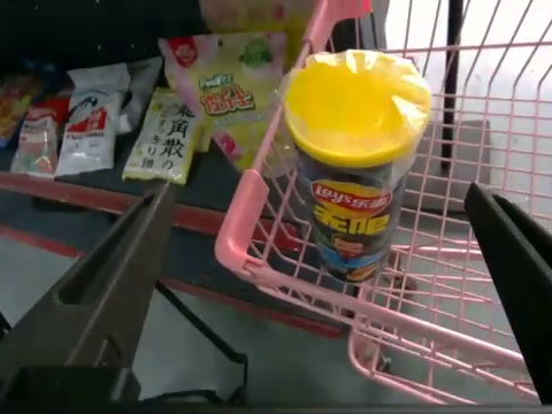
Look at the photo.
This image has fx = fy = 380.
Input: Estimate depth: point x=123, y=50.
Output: Somewhere near 30.5 inches.
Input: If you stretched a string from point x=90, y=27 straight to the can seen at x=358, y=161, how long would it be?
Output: Estimated: 30.3 inches.
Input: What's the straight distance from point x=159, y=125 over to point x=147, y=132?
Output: I'd say 0.9 inches.
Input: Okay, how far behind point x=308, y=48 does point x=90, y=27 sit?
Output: Roughly 15.5 inches.
